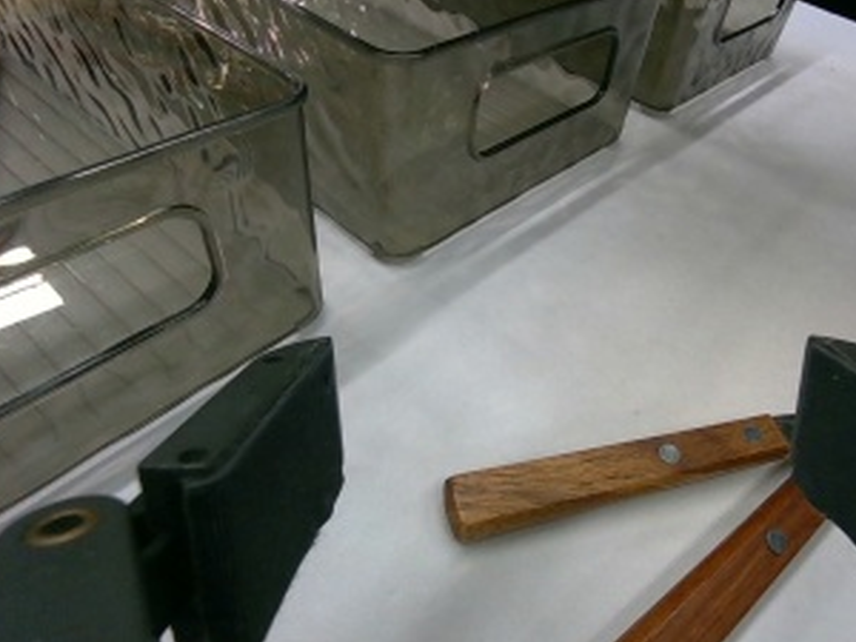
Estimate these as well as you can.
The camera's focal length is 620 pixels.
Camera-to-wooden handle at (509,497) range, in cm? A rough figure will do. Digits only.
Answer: 16
